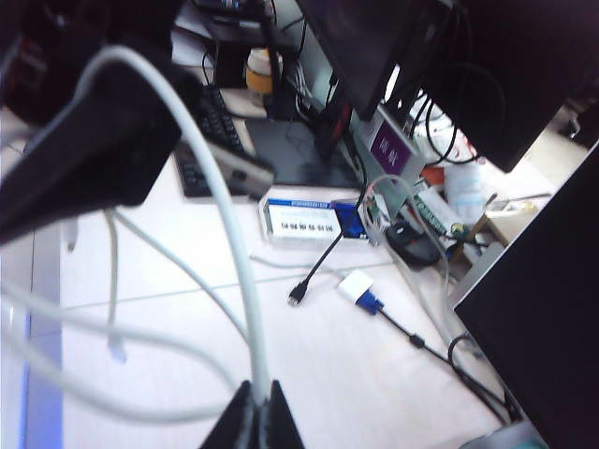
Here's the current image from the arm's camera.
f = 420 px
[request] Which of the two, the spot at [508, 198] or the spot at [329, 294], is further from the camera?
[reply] The spot at [508, 198].
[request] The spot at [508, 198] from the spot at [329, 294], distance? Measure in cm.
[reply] 45.3 centimeters.
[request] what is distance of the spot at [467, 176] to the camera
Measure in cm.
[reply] 84.6 centimeters.
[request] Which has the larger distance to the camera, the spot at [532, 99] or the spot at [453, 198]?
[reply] The spot at [453, 198].
